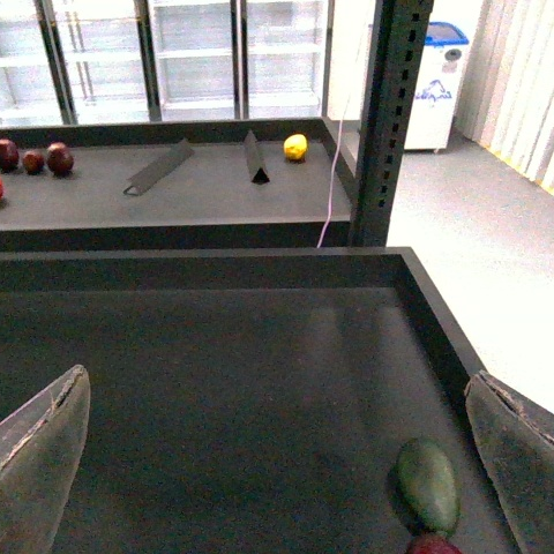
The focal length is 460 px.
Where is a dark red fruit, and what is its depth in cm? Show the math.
Position in the image: (5, 155)
Edge pixels: (5, 139), (5, 171)
Size in pixels = 171 − 139 = 32 px
Physical size ≈ 9.3 cm
Distance from the camera = focal length × physical size ÷ size in pixels = 460 × 9.3 ÷ 32 = 133.7 cm
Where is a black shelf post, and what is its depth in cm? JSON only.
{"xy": [399, 20], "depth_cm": 61.6}
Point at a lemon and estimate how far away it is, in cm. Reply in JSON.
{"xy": [294, 144], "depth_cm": 134.5}
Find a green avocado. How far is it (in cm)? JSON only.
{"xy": [423, 470], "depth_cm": 46.7}
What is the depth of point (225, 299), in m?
0.803
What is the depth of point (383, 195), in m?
0.767
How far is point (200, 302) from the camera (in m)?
0.794
